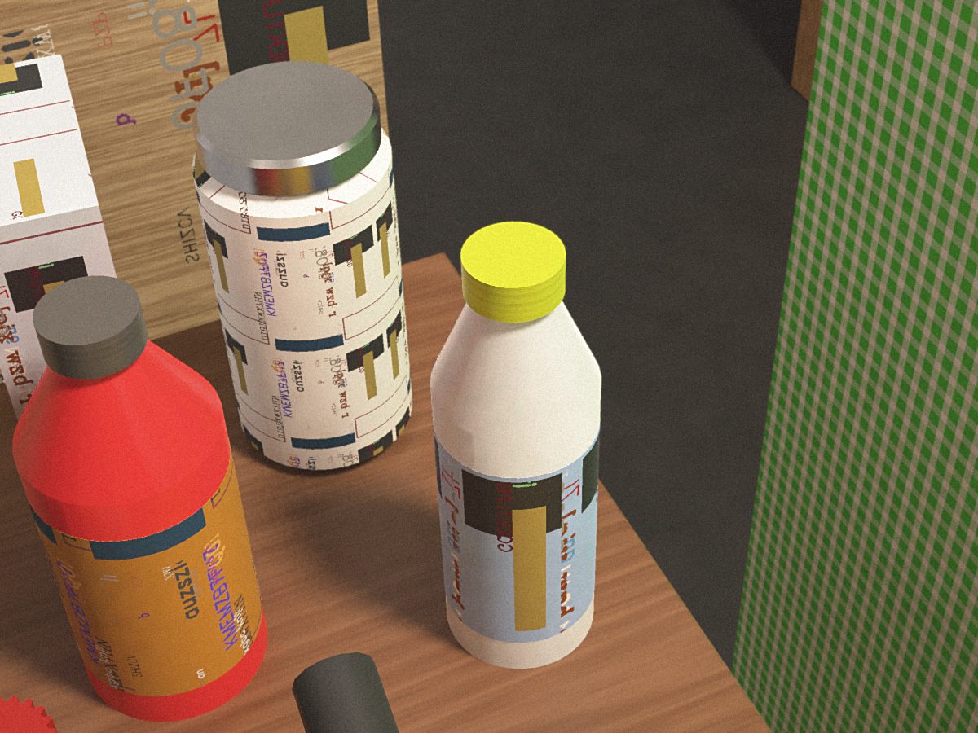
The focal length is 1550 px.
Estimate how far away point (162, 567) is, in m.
0.471
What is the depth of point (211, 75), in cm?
70.8
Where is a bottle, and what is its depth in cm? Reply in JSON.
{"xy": [517, 454], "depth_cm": 46.1}
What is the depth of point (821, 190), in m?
0.772
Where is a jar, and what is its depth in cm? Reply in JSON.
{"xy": [306, 261], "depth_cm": 52.8}
